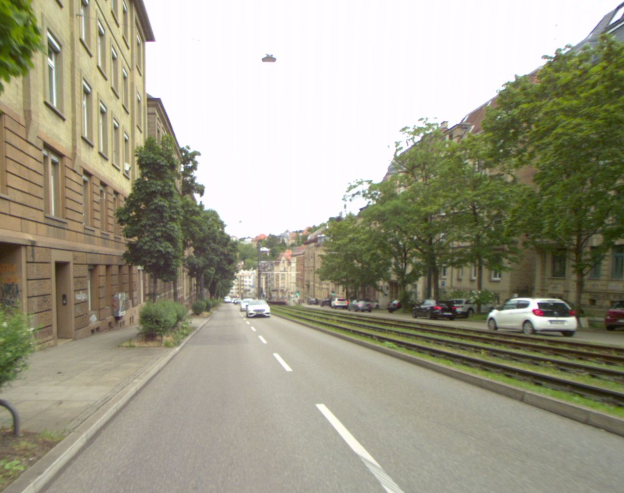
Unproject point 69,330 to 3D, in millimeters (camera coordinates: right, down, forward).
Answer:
(-7889, 2667, 13146)

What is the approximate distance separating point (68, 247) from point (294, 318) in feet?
53.6

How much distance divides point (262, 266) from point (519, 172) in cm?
3979

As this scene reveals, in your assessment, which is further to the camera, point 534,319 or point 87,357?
point 534,319

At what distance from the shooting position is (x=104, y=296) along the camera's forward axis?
17.1 meters

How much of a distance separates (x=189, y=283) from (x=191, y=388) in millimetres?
51478

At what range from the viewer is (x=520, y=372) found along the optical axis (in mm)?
8460

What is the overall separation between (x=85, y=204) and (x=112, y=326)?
543 cm

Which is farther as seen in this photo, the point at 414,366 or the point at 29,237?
the point at 29,237

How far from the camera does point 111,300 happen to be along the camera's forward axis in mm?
18425

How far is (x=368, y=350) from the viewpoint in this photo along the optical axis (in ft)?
39.8

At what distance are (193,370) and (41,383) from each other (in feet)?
11.7

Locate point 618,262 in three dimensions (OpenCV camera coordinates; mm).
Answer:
(17830, 1257, 31512)

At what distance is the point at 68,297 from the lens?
1322cm

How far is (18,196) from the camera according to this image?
33.9 ft

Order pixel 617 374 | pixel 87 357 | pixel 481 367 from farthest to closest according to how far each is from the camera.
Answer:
pixel 87 357, pixel 481 367, pixel 617 374

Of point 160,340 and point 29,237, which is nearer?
point 29,237

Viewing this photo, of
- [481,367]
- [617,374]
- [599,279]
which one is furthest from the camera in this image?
[599,279]

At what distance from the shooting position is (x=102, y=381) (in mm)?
7449

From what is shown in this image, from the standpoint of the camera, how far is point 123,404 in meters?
5.93

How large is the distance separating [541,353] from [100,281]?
578 inches

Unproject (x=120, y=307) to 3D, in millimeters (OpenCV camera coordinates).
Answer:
(-8579, 2643, 18613)

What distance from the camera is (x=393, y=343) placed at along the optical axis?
12472 millimetres
